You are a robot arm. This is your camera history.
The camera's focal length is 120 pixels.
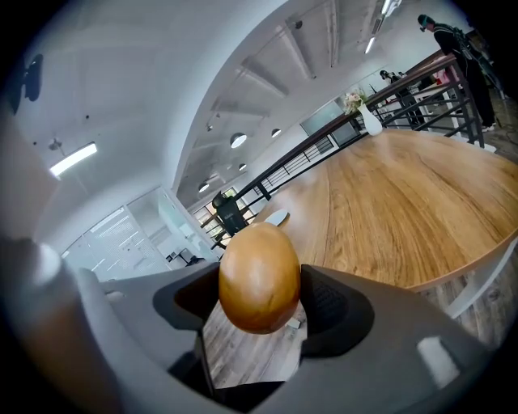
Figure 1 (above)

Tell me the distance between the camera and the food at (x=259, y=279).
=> 0.07 metres
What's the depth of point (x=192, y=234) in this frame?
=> 2.84 metres
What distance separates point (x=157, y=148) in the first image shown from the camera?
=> 2.19 metres
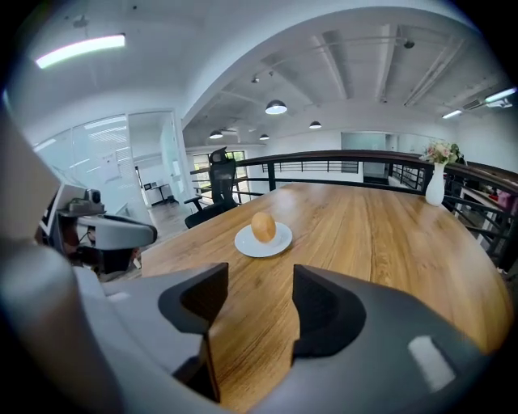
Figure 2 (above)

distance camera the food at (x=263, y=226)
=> 0.28 metres
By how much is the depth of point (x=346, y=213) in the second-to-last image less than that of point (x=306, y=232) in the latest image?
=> 0.05 metres
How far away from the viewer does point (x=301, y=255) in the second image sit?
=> 0.25 metres
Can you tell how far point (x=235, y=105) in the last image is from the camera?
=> 4.10 metres
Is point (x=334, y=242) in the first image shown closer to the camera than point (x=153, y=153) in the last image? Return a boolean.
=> true
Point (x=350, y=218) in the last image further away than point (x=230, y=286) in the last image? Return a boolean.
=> true
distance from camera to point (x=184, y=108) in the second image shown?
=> 1.87 metres
